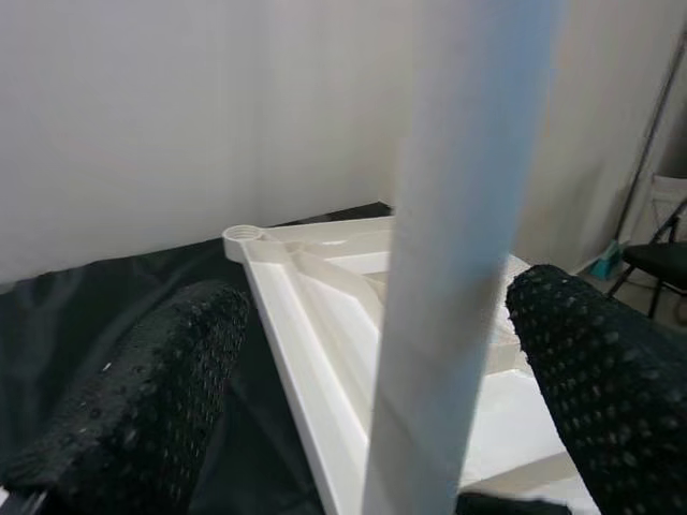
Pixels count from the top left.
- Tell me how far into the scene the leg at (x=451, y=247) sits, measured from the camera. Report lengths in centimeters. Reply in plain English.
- The camera is separated from the leg at (x=451, y=247) by 9.8 centimeters.
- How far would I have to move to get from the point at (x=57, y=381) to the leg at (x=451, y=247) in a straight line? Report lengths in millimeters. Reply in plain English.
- The straight-line distance between the point at (x=57, y=381) and the leg at (x=451, y=247) is 418 millimeters.
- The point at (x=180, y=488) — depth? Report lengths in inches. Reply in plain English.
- From the lens, the point at (x=180, y=488) is about 2.6 inches away.
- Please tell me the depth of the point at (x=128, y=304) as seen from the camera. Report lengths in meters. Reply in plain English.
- Along the camera's viewing axis, the point at (x=128, y=304) is 0.502 meters out.
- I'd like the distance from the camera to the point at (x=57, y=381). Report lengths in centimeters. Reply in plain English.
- The camera sees the point at (x=57, y=381) at a depth of 38.6 centimeters.
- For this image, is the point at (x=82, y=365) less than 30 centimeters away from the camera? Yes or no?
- No.
